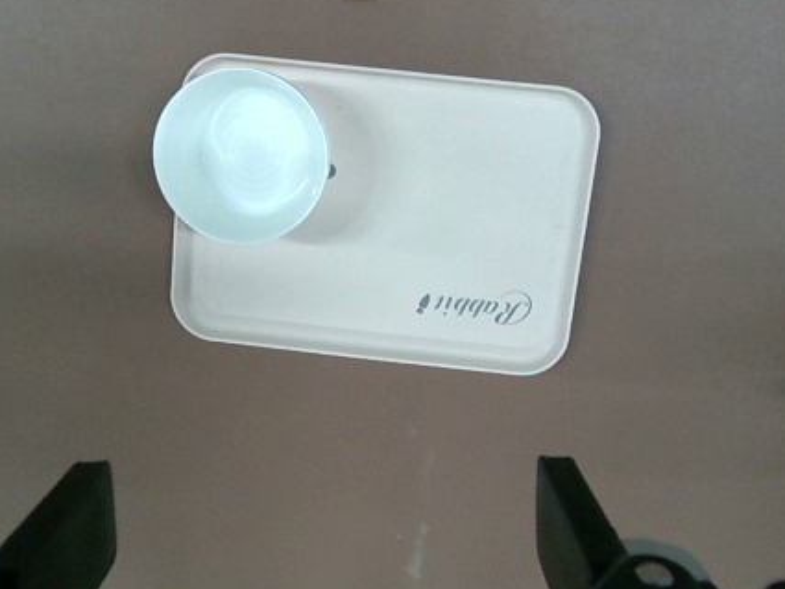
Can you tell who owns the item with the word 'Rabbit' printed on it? No, I can't tell from the photo who owns it.
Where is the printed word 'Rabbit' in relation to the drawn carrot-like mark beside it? The word is right next to the small dark mark, on the same flat pale surface.
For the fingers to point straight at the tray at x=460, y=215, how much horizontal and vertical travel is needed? Right 75 mm and up 19 mm.
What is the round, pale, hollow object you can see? A bowl
